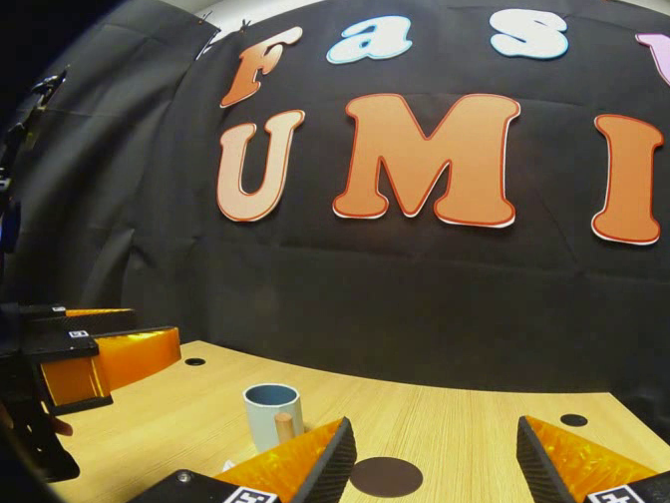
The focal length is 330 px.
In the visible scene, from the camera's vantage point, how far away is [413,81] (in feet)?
1.884

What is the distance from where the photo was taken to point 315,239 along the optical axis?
63.7 centimetres

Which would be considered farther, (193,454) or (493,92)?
(493,92)

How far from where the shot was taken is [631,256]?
37.1 centimetres

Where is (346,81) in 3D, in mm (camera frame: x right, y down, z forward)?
(-8, -444, 651)

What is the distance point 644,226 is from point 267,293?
0.763 meters

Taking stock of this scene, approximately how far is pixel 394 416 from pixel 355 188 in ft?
1.480

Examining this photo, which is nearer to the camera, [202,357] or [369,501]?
[369,501]

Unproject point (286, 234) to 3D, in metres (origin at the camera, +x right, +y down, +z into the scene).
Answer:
(-0.103, -0.042, 0.672)

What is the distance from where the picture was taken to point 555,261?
17.07 inches

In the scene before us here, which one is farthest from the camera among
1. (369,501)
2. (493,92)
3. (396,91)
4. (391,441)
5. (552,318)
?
(396,91)

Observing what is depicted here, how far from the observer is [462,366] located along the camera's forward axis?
50.0cm

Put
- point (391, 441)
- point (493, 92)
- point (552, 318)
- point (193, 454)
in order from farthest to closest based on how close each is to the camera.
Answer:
point (493, 92), point (552, 318), point (391, 441), point (193, 454)

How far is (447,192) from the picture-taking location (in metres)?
0.515

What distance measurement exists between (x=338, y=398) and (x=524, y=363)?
33.3cm

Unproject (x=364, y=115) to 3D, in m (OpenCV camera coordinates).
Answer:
(0.040, -0.312, 0.600)

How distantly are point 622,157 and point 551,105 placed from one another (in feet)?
0.571

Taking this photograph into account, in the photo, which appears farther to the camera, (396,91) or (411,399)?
(396,91)

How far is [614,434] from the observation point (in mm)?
248

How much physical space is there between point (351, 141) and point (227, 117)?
0.472 m

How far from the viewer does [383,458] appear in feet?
0.976

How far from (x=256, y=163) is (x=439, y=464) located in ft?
2.485

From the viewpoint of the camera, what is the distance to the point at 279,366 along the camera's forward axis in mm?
637
